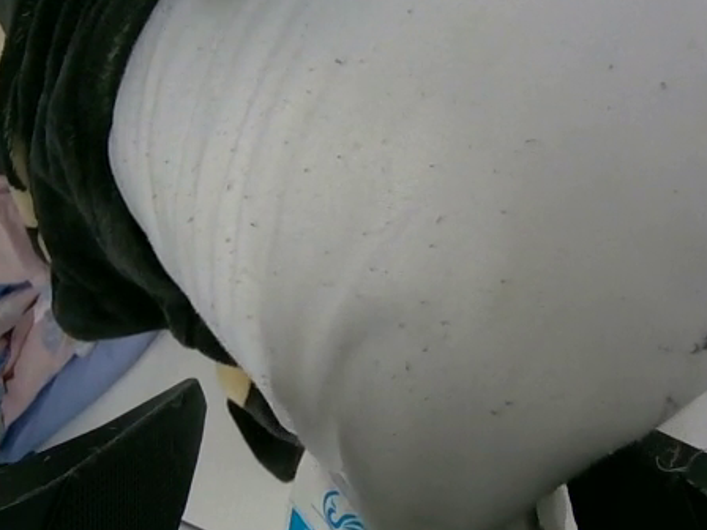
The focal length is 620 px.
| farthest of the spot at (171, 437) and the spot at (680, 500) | The spot at (171, 437). |
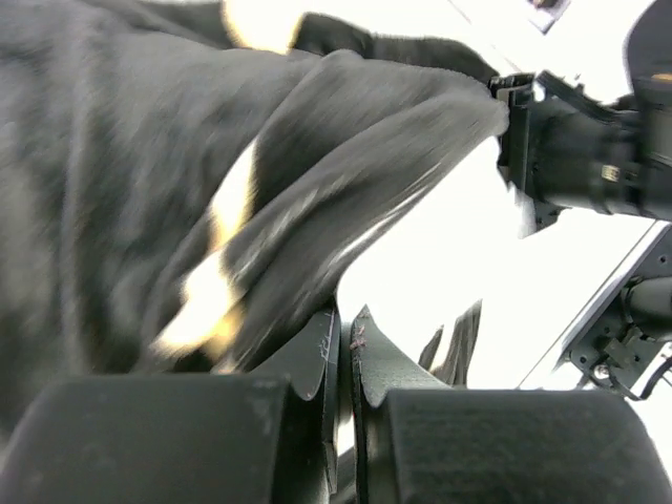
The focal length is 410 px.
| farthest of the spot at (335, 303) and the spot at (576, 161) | The spot at (576, 161). |
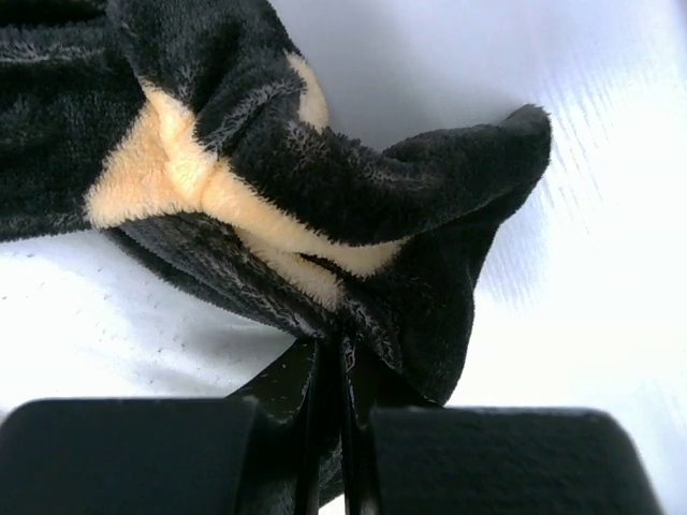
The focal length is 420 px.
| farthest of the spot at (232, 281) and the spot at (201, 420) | The spot at (232, 281). |
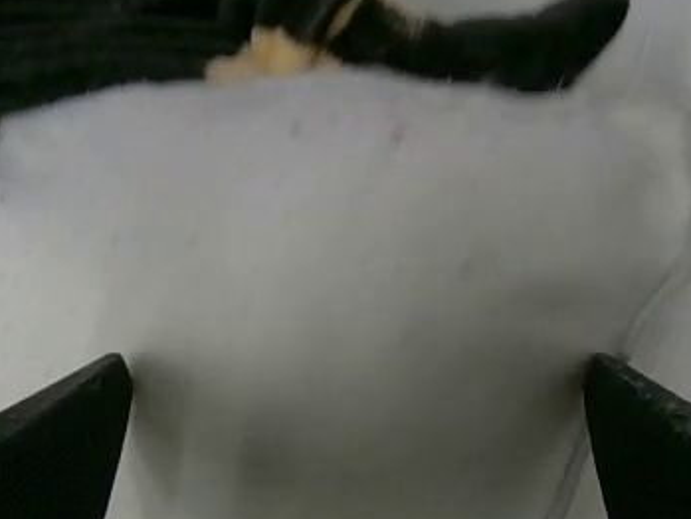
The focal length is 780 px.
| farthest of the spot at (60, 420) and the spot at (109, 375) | The spot at (109, 375). |
